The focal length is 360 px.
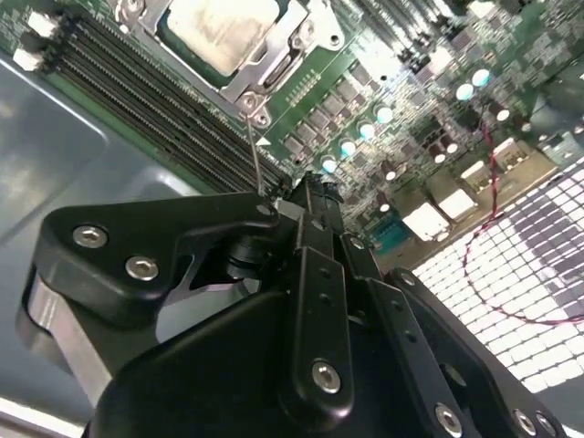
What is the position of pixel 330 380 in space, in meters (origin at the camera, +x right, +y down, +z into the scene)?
(0.007, 0.028, 0.062)

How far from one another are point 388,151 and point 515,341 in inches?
4.53

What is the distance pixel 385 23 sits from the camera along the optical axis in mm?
172

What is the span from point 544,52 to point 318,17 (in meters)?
0.11

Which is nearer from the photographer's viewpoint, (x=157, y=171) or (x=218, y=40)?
(x=218, y=40)

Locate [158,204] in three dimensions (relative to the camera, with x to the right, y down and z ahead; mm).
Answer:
(-33, -3, 89)

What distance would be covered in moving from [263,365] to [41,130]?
0.657ft

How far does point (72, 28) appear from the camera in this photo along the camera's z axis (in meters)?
0.17

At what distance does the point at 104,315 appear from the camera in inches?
2.64

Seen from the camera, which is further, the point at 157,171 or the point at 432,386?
the point at 157,171

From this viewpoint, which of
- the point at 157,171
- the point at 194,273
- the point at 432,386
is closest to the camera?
the point at 432,386

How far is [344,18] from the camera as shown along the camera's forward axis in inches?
6.78

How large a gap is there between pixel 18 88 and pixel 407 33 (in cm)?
19.9

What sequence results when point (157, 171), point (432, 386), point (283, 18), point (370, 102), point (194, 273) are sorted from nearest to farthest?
1. point (432, 386)
2. point (194, 273)
3. point (283, 18)
4. point (370, 102)
5. point (157, 171)

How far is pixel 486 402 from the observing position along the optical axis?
0.266 feet

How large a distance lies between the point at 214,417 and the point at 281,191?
16.9cm

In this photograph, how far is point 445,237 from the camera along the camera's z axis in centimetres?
20.4

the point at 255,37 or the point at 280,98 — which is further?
the point at 280,98

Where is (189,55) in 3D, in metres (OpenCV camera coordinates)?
(-0.051, -0.082, 0.181)

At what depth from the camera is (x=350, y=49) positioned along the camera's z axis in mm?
180

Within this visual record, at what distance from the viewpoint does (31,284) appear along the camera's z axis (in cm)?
7.1

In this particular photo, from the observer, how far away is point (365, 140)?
8.13 inches
